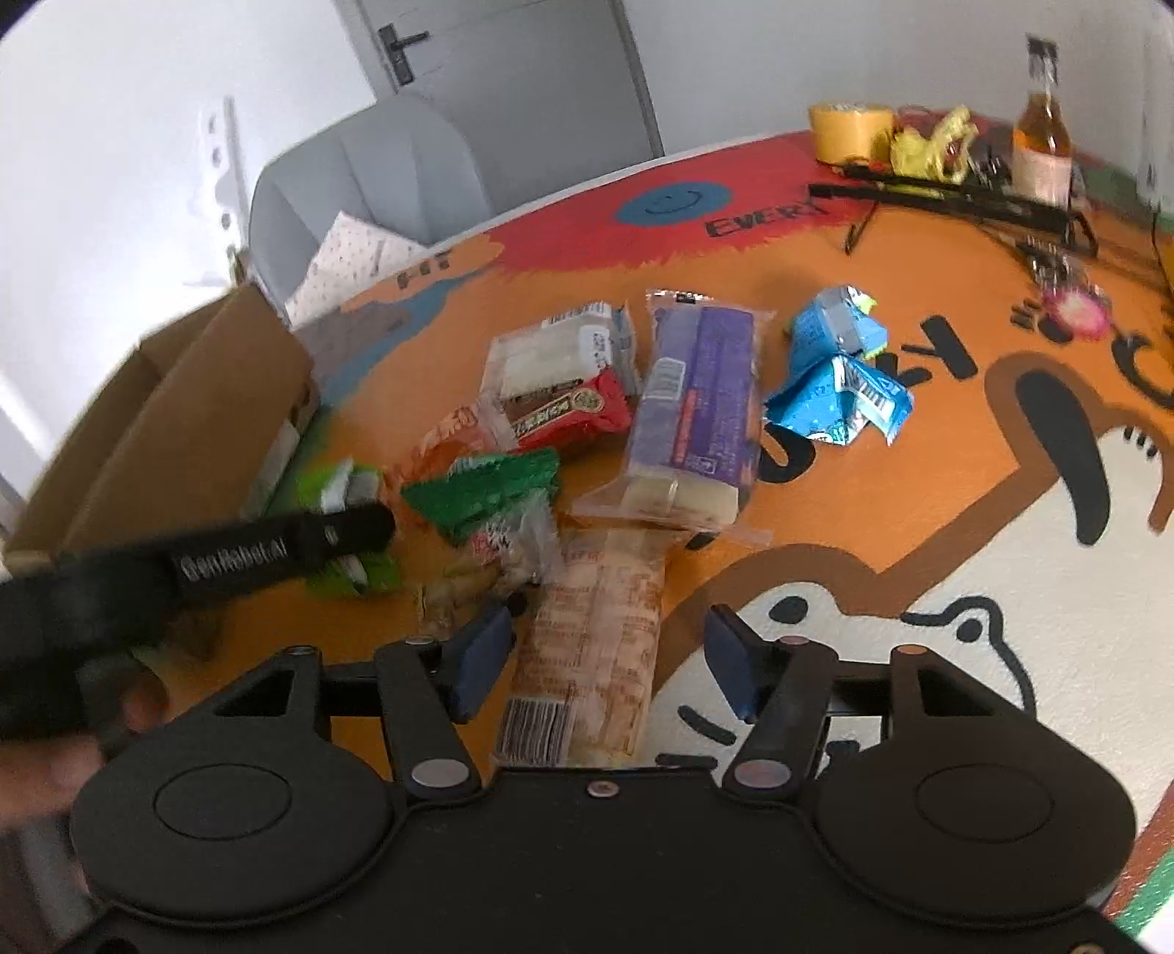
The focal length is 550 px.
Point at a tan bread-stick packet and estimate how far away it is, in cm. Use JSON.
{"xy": [577, 707], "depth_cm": 13.8}
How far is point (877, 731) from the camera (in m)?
0.129
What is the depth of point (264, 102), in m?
1.172
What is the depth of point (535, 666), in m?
0.148
